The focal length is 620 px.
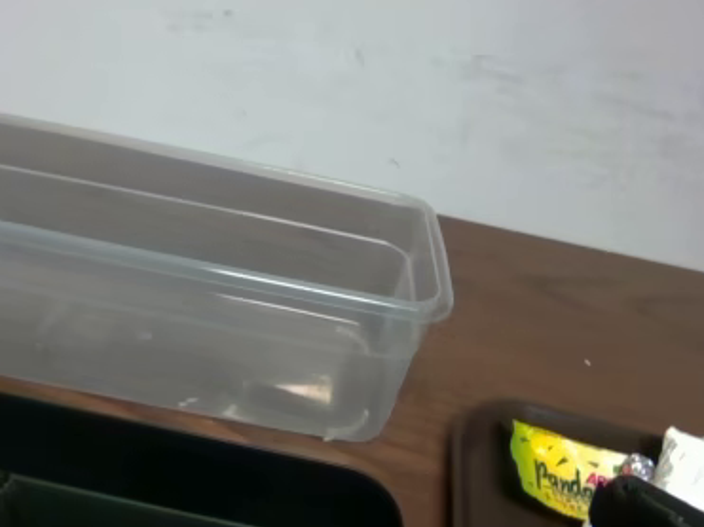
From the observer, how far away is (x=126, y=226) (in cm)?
39.7

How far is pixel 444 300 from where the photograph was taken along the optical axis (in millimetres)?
288

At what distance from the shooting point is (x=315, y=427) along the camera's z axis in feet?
1.063

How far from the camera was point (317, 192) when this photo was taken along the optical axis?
37.5 centimetres

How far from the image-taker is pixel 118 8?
54.5 centimetres

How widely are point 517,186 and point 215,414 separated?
400 millimetres

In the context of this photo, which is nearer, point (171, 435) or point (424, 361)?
point (171, 435)

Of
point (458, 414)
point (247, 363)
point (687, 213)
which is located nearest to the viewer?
point (247, 363)

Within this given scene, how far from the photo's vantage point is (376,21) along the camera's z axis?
0.544 metres

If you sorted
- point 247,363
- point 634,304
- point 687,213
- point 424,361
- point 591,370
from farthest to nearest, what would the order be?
point 687,213 → point 634,304 → point 591,370 → point 424,361 → point 247,363

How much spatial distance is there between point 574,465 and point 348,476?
0.446 ft

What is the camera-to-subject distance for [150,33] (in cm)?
55.3

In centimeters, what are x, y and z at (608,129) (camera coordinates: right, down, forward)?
(23.1, -12.1, 58.0)

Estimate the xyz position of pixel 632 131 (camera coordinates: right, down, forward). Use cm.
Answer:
(25.3, -11.9, 58.1)

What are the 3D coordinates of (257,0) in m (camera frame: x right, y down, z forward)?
(-0.083, -0.228, 0.539)

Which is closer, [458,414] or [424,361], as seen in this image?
[458,414]

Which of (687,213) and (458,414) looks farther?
(687,213)

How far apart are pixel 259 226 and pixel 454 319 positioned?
0.167 metres

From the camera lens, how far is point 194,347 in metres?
0.297

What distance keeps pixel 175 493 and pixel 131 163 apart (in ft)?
0.689

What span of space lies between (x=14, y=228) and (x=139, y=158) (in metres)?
0.130

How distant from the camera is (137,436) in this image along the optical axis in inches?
9.97

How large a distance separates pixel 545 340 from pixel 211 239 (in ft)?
0.833
